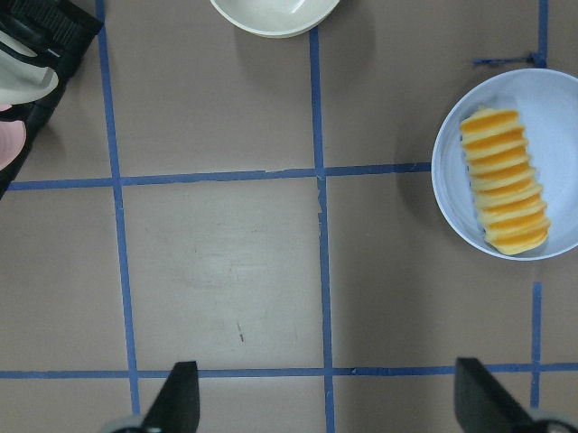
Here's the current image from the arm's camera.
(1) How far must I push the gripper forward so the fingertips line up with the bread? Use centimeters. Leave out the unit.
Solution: 27.3
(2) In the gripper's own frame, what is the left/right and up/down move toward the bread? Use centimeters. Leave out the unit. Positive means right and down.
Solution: (20.8, -3.9)
